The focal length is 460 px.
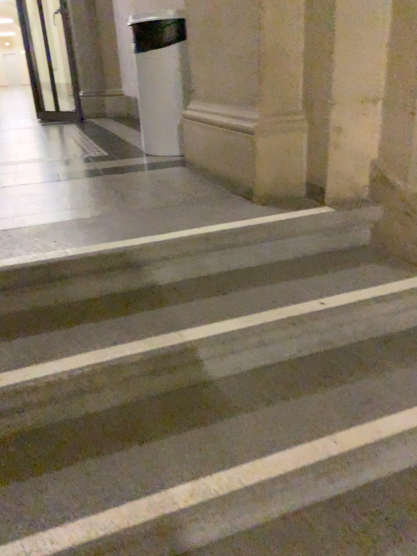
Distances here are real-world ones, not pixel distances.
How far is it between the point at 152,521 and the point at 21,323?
2.09 feet

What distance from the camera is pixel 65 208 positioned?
170 centimetres

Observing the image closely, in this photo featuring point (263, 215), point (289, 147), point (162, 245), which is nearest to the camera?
point (162, 245)

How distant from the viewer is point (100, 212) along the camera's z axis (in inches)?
63.5

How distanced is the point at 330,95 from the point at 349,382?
87 cm

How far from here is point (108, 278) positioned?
4.43ft

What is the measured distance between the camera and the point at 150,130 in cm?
267

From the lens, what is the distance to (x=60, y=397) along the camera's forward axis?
108 cm

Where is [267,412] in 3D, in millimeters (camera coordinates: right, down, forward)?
(142, 335, 1100)

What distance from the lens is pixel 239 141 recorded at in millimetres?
1652

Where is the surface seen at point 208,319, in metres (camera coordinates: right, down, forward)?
(0.00, 0.12, 1.21)

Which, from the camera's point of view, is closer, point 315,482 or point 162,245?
point 315,482

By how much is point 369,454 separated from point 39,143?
3.16 metres

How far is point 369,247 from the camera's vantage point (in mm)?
1569

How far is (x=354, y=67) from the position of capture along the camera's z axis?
143 cm

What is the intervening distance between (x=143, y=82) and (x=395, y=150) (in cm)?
163

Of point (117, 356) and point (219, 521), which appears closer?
point (219, 521)

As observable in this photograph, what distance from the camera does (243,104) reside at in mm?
1624

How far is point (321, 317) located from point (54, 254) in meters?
0.75

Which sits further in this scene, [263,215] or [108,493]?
[263,215]

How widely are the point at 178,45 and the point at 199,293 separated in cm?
156

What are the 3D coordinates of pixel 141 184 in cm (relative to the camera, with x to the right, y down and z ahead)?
(-28, -37, 196)

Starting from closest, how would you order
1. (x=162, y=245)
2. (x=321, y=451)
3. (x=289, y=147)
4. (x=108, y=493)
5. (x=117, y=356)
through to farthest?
(x=108, y=493)
(x=321, y=451)
(x=117, y=356)
(x=162, y=245)
(x=289, y=147)
